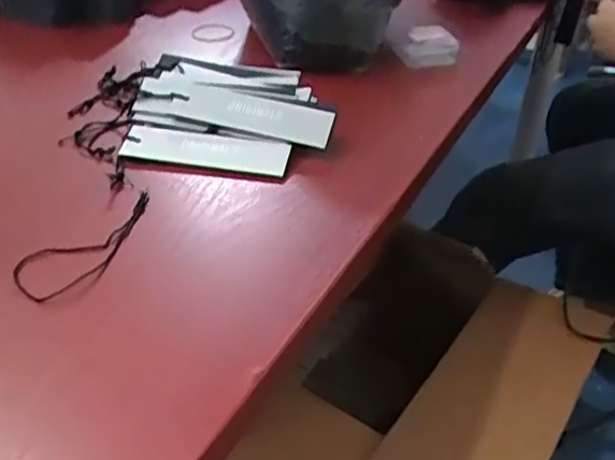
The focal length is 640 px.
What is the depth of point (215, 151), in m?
0.49
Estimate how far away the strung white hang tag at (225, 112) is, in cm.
51.0
